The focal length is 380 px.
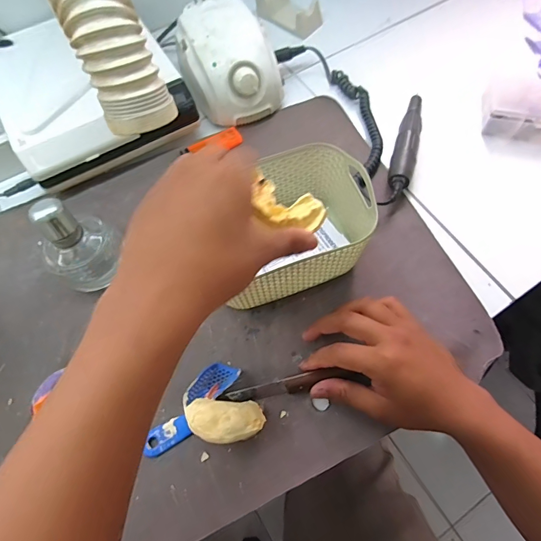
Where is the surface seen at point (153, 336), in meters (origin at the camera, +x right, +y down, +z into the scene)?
(-0.058, 0.033, 0.195)

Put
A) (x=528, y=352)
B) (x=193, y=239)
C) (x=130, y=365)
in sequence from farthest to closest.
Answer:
(x=528, y=352), (x=193, y=239), (x=130, y=365)

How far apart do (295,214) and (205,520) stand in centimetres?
25.9

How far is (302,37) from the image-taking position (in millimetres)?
563

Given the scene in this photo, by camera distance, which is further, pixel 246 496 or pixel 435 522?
pixel 435 522

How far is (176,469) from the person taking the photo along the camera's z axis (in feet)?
1.088

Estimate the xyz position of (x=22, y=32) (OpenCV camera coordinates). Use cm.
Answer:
(-29.6, -28.5, 48.5)

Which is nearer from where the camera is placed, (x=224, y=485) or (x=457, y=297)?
(x=224, y=485)

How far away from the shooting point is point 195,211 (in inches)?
8.70

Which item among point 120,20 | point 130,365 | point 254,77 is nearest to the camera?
point 130,365

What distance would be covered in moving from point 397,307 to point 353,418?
0.360 feet

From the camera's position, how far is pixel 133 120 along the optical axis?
0.344 metres

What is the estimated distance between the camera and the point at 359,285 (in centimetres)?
38.9

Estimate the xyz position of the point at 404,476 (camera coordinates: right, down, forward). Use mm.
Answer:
(363, 558, 996)

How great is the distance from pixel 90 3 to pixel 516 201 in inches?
20.51

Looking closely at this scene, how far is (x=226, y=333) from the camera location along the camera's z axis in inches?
14.90

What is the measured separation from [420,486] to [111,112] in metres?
1.098

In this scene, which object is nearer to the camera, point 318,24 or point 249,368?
point 249,368

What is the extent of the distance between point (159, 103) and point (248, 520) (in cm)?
101.1

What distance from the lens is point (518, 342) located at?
736 millimetres

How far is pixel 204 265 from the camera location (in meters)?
0.214

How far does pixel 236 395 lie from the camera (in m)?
0.345

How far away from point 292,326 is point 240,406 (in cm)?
9.6
